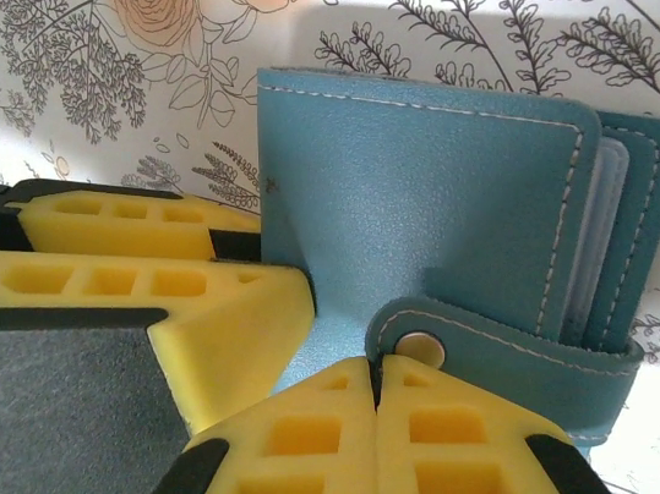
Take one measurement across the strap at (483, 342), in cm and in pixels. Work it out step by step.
Real size ≈ 4.6 cm
Edges: (389, 303), (623, 401)
Size in the image = √((623 − 389)² + (401 − 303)²) = 254 px
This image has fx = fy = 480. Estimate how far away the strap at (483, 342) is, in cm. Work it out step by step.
Distance from the camera = focal length × real size / size in the image = 480 × 4.6 / 254 = 8.7 cm
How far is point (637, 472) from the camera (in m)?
0.102
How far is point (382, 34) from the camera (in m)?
0.102
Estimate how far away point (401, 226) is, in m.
0.092
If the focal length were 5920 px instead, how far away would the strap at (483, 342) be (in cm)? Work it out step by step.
Distance from the camera = focal length × real size / size in the image = 5920 × 4.6 / 254 = 107.2 cm
